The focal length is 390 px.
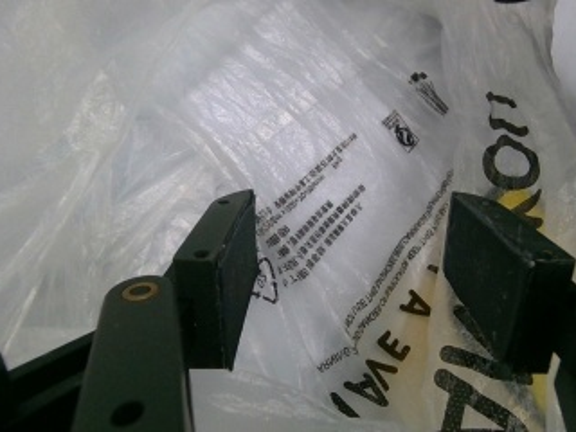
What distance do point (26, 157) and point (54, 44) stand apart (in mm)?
47

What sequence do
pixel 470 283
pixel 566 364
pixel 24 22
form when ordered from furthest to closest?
pixel 24 22, pixel 470 283, pixel 566 364

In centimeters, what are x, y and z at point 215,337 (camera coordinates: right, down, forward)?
(-1.4, 2.4, 7.9)

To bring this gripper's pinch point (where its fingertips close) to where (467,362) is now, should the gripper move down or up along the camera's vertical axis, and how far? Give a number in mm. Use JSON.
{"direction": "down", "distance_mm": 45}

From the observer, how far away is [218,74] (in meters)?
0.172

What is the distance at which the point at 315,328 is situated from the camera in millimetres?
146

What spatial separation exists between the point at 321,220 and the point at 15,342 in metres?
0.109

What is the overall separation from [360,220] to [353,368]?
0.062 metres

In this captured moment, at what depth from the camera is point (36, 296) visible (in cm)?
12.2

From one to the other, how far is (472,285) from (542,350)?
0.019 metres

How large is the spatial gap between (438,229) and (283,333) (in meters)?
0.095

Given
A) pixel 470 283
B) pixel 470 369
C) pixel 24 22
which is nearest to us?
pixel 470 283

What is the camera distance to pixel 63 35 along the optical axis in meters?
0.153

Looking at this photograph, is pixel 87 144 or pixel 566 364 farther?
pixel 87 144

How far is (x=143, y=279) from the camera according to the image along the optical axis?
0.078 m

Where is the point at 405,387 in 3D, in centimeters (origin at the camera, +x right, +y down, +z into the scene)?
(4.7, 6.8, 15.1)

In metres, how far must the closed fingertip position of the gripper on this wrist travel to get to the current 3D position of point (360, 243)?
0.060

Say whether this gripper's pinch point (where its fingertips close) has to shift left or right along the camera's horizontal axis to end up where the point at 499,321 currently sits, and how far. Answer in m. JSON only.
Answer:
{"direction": "right", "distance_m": 0.025}

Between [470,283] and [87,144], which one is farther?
[87,144]

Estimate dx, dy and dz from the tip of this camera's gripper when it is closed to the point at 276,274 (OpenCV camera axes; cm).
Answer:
(-2.1, 2.0, 3.8)

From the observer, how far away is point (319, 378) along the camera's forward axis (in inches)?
5.50

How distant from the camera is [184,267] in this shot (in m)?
0.077

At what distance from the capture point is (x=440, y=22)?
242 mm

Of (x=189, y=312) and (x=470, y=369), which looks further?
(x=470, y=369)

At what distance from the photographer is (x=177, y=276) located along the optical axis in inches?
3.07

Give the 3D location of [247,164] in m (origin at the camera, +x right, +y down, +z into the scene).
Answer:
(-0.016, -0.021, 0.162)

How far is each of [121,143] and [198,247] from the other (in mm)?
84
